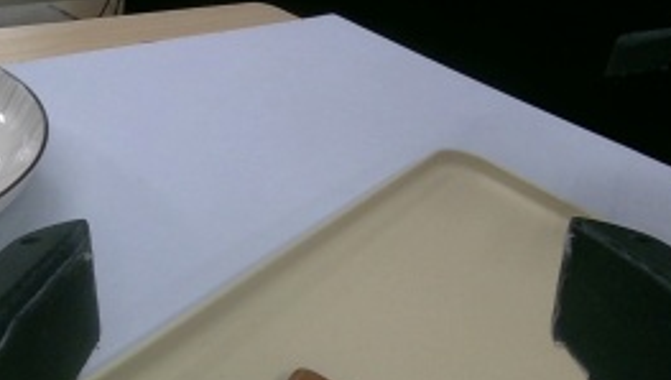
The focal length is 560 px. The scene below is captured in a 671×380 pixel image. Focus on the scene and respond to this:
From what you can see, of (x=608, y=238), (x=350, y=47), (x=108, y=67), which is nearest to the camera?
(x=608, y=238)

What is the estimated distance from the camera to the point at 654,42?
1.198ft

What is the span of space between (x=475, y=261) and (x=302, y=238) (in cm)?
10.9

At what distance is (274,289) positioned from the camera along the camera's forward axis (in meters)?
0.242

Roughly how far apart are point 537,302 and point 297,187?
5.71 inches

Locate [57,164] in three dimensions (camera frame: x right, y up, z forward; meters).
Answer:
(-0.144, 0.013, 0.273)

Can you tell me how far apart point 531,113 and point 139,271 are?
45.3cm

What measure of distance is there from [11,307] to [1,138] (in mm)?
224

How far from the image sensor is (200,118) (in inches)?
14.24

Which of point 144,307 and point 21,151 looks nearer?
point 144,307

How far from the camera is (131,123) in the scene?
32.9 cm

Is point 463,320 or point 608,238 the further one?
point 463,320

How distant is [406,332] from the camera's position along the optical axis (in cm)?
25.0

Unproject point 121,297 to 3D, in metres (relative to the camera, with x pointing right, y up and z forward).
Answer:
(-0.088, -0.044, 0.217)

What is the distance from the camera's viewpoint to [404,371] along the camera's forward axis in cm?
23.0

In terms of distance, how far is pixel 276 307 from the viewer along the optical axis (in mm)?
235

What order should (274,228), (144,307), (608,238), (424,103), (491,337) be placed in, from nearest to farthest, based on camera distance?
(608,238) → (144,307) → (491,337) → (274,228) → (424,103)

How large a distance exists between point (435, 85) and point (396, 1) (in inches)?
33.51

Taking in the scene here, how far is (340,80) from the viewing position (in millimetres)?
494

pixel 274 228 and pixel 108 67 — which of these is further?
pixel 108 67

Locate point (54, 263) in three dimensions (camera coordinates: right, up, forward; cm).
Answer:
(-4.0, -1.1, 7.5)

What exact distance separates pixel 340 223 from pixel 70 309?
0.217 metres

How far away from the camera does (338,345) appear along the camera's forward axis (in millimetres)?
230
